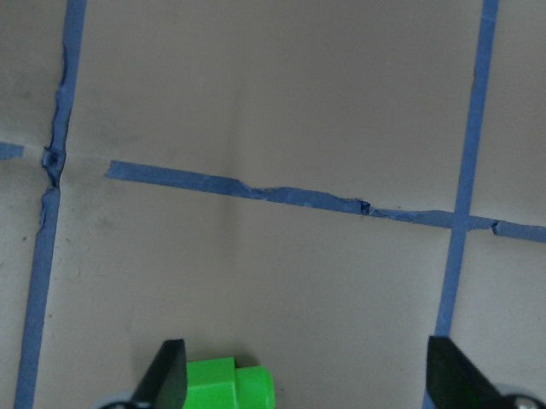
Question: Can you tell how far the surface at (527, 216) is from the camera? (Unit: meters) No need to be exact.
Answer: 0.25 m

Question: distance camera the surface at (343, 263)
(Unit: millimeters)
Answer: 241 mm

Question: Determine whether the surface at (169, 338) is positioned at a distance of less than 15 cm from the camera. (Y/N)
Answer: N

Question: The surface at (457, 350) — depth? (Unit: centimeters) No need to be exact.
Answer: 13 cm

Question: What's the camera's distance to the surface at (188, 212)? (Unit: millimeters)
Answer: 229 mm

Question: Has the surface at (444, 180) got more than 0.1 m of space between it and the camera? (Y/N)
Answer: Y

